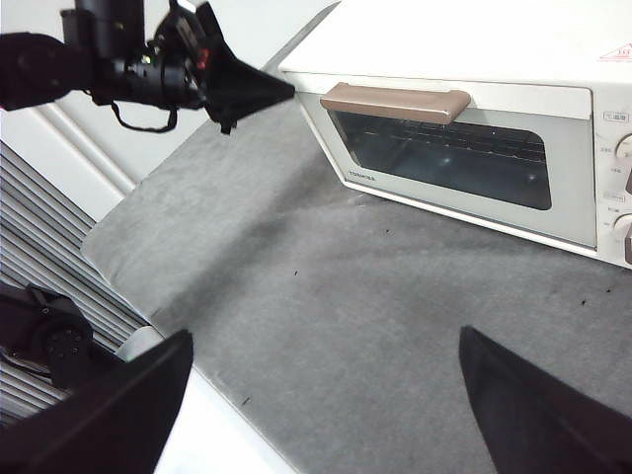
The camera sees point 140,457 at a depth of 9.5cm.
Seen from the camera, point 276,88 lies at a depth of 45.5cm.
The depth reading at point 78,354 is 44.1cm.
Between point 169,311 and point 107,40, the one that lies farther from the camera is point 169,311.
